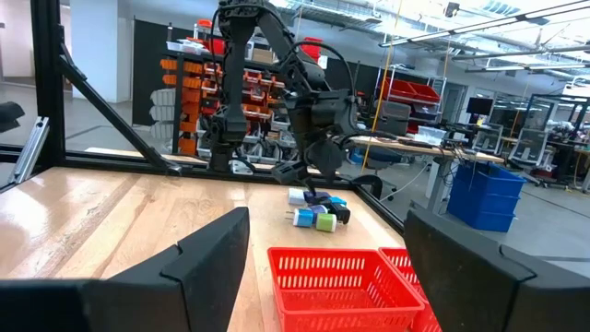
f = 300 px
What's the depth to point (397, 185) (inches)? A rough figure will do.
142 in.

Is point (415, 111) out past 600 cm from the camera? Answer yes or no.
No.

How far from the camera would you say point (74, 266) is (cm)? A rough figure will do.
36 cm.

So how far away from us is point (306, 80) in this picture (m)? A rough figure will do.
0.54 m.

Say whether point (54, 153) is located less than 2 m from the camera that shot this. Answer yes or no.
Yes.

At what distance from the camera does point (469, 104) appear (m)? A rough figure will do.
4.66 m.

